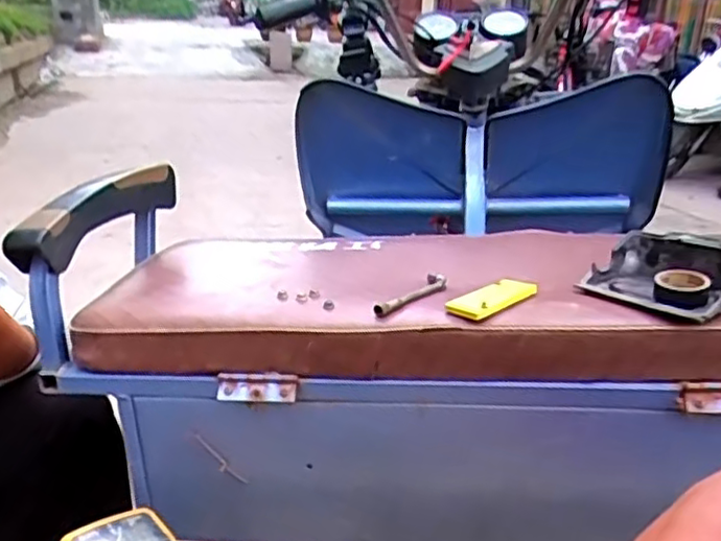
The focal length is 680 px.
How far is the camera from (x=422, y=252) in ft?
2.674

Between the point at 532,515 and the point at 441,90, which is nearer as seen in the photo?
the point at 532,515

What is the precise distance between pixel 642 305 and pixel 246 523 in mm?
423

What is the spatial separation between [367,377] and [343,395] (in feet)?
0.101

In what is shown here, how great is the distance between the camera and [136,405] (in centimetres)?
65.3

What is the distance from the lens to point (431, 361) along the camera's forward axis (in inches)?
23.62

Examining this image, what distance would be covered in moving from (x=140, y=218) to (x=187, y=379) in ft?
0.902

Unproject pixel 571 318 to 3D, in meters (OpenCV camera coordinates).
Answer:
(0.183, 0.041, 0.596)

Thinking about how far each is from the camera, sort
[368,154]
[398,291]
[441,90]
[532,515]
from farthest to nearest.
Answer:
[441,90]
[368,154]
[398,291]
[532,515]

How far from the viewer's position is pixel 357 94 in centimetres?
110.9

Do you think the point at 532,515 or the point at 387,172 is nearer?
the point at 532,515

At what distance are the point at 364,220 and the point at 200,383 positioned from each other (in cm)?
72.0

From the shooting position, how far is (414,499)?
651mm

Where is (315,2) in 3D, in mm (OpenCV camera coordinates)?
(-71, -417, 1066)

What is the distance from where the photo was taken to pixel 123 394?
0.653m

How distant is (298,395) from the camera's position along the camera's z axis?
62.5cm

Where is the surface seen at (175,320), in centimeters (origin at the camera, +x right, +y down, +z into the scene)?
(-17.2, 4.6, 63.5)

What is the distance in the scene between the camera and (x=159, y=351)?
63.4cm

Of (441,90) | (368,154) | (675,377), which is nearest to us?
(675,377)

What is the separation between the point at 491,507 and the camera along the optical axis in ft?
2.105

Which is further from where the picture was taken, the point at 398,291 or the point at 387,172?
the point at 387,172

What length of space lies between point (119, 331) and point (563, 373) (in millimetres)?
399

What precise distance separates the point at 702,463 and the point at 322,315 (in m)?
0.353
